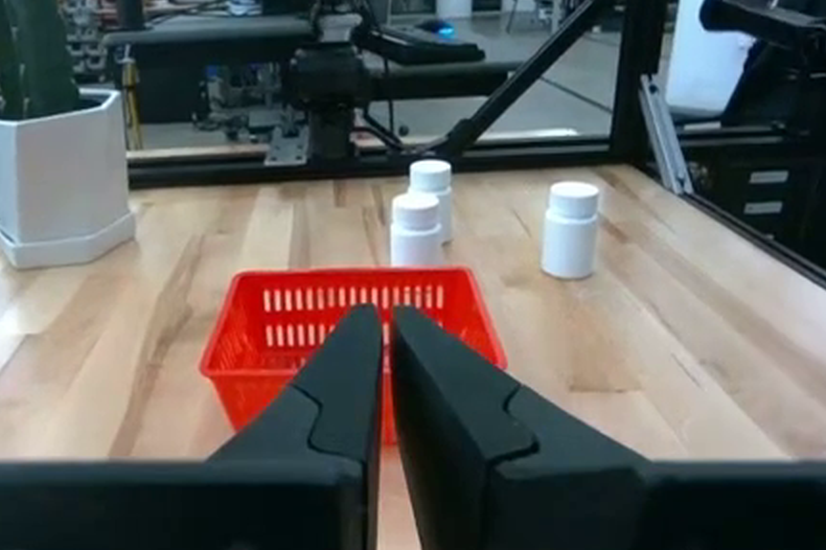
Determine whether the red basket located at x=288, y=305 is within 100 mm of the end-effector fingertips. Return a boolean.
False
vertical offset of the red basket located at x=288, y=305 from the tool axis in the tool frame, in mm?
131 mm down.
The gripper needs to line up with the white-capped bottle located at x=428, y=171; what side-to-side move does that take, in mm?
74 mm to the right.
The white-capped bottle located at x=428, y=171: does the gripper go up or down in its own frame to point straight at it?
Down.
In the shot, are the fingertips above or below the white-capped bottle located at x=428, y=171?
Below.
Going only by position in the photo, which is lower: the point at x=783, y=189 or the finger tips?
The finger tips.
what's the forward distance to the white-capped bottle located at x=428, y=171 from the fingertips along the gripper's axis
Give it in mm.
427 mm.
